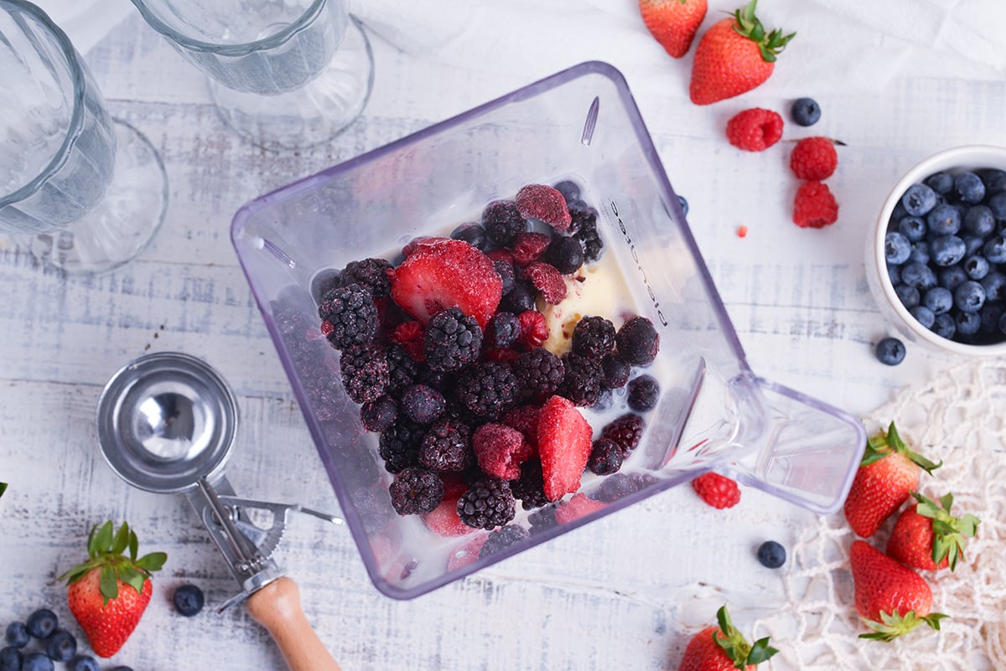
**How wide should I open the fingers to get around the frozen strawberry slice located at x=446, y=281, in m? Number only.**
0.034

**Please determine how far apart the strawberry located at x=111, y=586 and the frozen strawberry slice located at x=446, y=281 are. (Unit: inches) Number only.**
7.8

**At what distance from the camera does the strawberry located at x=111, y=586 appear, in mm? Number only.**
603

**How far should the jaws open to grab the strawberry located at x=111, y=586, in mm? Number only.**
39

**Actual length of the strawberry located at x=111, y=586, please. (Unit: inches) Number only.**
2.3

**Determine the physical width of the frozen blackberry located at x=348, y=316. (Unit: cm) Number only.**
2.2

